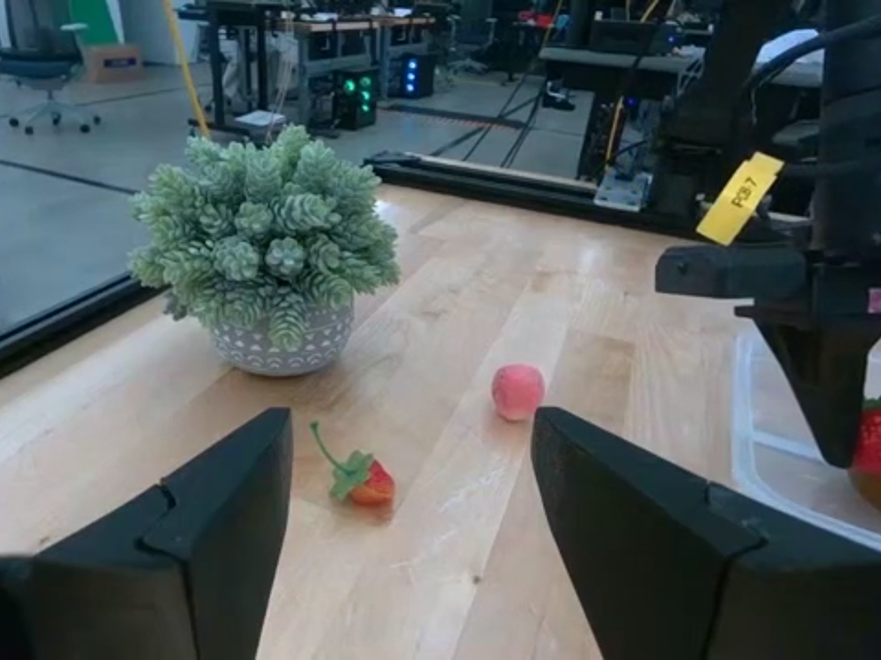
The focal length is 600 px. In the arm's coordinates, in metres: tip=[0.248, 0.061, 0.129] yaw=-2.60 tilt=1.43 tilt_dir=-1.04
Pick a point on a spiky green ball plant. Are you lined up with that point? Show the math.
Spiky green ball plant: pixel (272, 237)
Where the gripper would land if lowered straight down: below the image
Offset right in the image ≈ -0.056 m
Offset up in the image ≈ 0.209 m
Image right, in the arm's axes = (cos(yaw), sin(yaw)) = (cos(-2.60), sin(-2.60)) = (-0.857, -0.516)
Image up, in the arm's axes = (-sin(yaw), cos(yaw)) = (0.516, -0.857)
Move = offset right * image right + offset up * image up = -0.056 * (-0.857, -0.516) + 0.209 * (0.516, -0.857) = (0.156, -0.150) m
Target = tip + move = (0.248, 0.061) + (0.156, -0.150) = (0.404, -0.089) m
Distance to move = sqrt(0.156^2 + (-0.150)^2) = 0.216 m
Lined up (within 0.02 m)? 0.216 >= 0.02, so no
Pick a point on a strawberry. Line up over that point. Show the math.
Strawberry: pixel (366, 484)
Where the gripper would land if lowered straight down: below the image
Offset right in the image ≈ -0.002 m
Offset up in the image ≈ 0.124 m
Image right, in the arm's axes = (cos(yaw), sin(yaw)) = (cos(-2.60), sin(-2.60)) = (-0.857, -0.516)
Image up, in the arm's axes = (-sin(yaw), cos(yaw)) = (0.516, -0.857)
Move = offset right * image right + offset up * image up = -0.002 * (-0.857, -0.516) + 0.124 * (0.516, -0.857) = (0.066, -0.105) m
Target = tip + move = (0.248, 0.061) + (0.066, -0.105) = (0.314, -0.044) m
Distance to move = sqrt(0.066^2 + (-0.105)^2) = 0.124 m
Lined up before the move (within 0.02 m)? 0.124 >= 0.02, so no
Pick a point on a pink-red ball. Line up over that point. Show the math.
Pink-red ball: pixel (516, 387)
Where the gripper would land if lowered straight down: below the image
Offset right in the image ≈ 0.083 m
Offset up in the image ≈ 0.198 m
Image right, in the arm's axes = (cos(yaw), sin(yaw)) = (cos(-2.60), sin(-2.60)) = (-0.857, -0.516)
Image up, in the arm's axes = (-sin(yaw), cos(yaw)) = (0.516, -0.857)
Move = offset right * image right + offset up * image up = 0.083 * (-0.857, -0.516) + 0.198 * (0.516, -0.857) = (0.031, -0.213) m
Target = tip + move = (0.248, 0.061) + (0.031, -0.213) = (0.279, -0.152) m
Distance to move = sqrt(0.031^2 + (-0.213)^2) = 0.215 m
Lined up before the move (within 0.02 m)? 0.215 >= 0.02, so no
